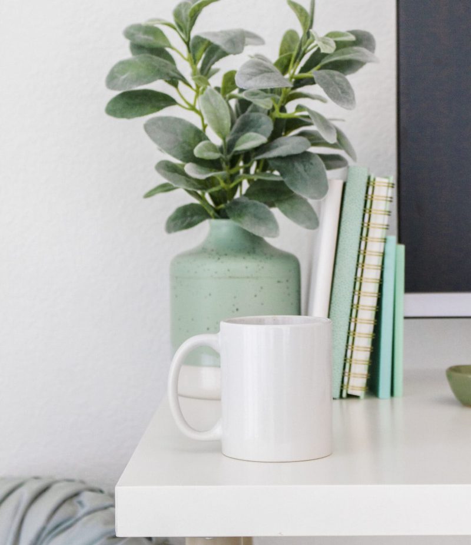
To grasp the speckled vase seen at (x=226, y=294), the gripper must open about 0.12 m.
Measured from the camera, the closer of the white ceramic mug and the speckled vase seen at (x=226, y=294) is the white ceramic mug.
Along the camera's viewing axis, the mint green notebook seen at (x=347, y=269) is 0.91 m out.
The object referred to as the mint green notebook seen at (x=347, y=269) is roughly 0.21 m long.
